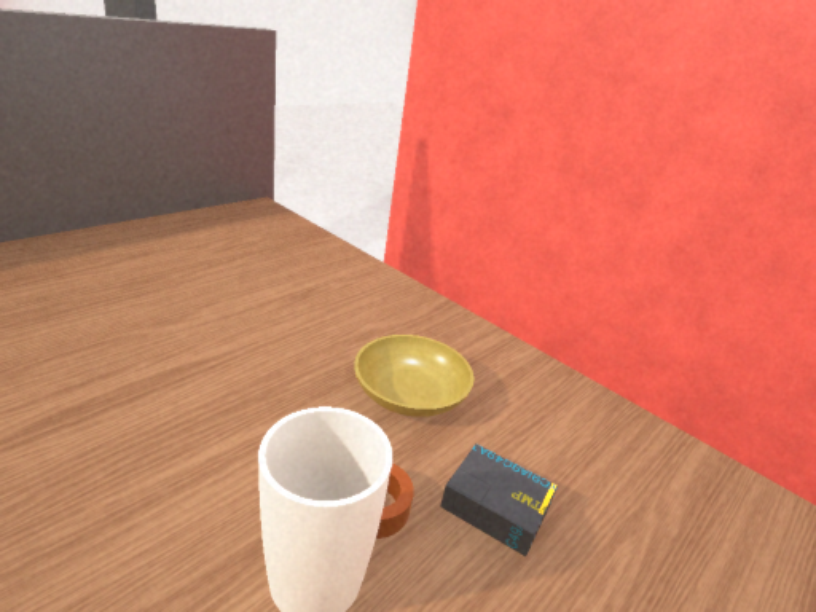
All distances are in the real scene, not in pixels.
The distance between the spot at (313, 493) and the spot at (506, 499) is 129 millimetres.
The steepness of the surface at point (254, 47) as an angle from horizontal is 90 degrees.
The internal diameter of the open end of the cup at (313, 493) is 60 millimetres.
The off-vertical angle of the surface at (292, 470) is 2 degrees.
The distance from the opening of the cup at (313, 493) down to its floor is 99 millimetres.
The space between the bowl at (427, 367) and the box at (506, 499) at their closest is 40 millimetres.
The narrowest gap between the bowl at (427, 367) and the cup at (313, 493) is 107 millimetres.
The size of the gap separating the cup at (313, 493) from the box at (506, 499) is 68 millimetres.
